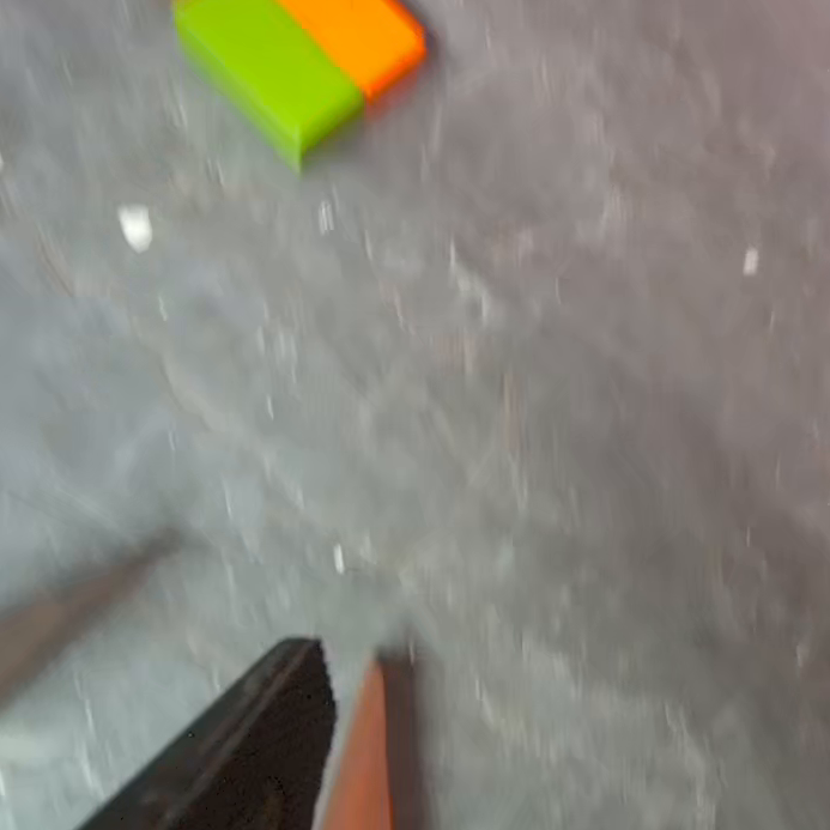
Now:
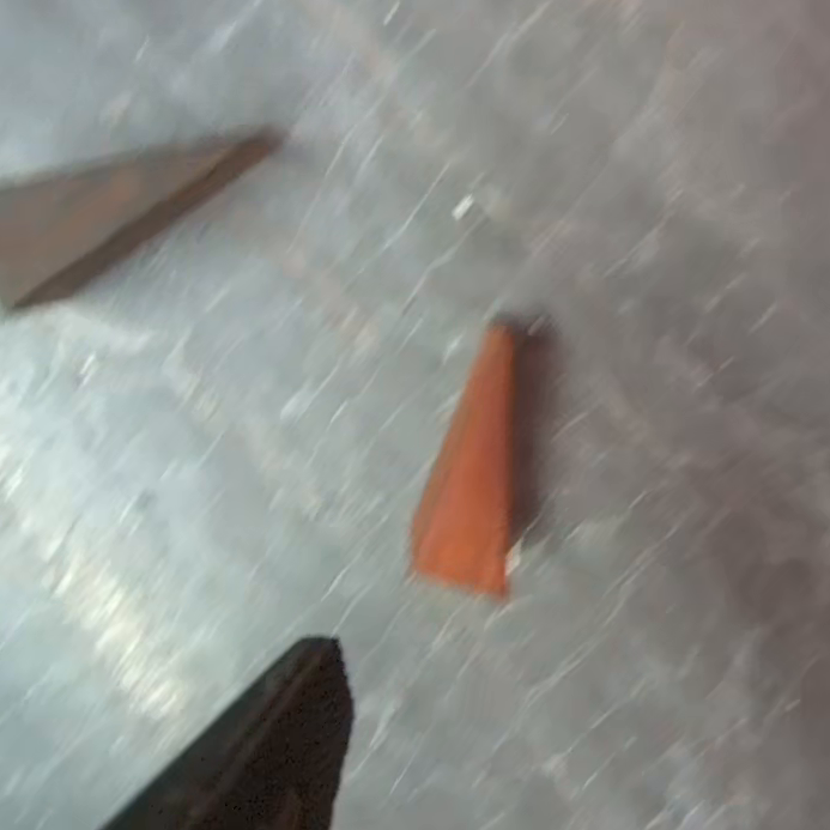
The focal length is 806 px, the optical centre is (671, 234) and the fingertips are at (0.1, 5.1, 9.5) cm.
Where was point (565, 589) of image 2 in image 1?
out of view
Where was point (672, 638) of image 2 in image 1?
out of view
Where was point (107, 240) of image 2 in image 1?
[24, 659]
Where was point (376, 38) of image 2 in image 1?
[257, 433]
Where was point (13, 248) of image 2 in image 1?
out of view
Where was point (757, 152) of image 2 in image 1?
[588, 458]
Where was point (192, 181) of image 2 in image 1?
[102, 590]
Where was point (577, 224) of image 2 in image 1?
[440, 553]
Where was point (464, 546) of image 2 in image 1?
out of view
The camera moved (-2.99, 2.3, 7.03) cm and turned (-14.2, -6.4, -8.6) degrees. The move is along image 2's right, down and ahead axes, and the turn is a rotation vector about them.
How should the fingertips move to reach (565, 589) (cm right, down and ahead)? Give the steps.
Same point in image 1: out of view, so can't triangulate
Depth ≈ 23.9 cm
Right of the camera ≈ -3.1 cm
Down from the camera ≈ 9.8 cm
From the fingertips = (right, down, depth) − fingertips = (-3.1, 9.8, 23.9) − (0.1, 5.1, 9.5) = (-3.2, 4.7, 14.4) cm
If I closed now, would that point be between the fingertips? no
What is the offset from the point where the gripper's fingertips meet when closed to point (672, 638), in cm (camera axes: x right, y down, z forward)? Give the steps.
Same point in image 1: out of view, so can't triangulate
Depth ≈ 25.0 cm
Right of the camera ≈ 0.0 cm
Down from the camera ≈ 11.7 cm
From the fingertips = (right, down, depth) − fingertips = (0.0, 11.7, 25.0) − (0.1, 5.1, 9.5) = (-0.1, 6.6, 15.5) cm
If I closed now, would that point be between the fingertips? no
